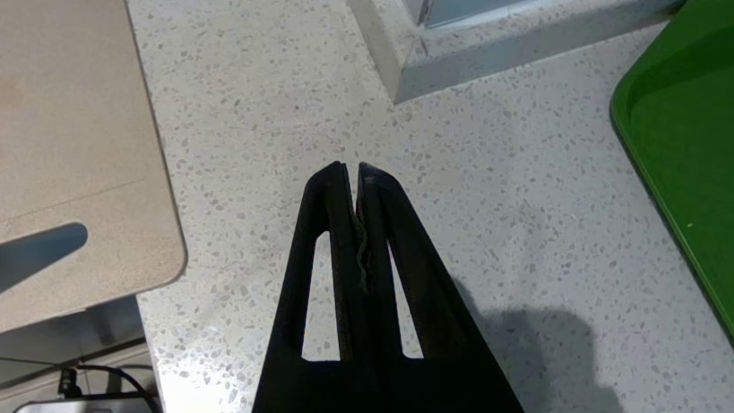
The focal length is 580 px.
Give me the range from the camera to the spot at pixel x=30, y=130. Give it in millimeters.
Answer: 326 mm
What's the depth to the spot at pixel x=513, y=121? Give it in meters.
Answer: 0.359 m
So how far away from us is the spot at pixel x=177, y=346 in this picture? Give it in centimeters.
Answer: 29.7 cm
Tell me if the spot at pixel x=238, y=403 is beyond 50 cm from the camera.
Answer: no
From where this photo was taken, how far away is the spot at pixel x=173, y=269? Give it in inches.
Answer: 12.1 in
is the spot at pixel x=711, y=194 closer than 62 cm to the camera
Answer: yes
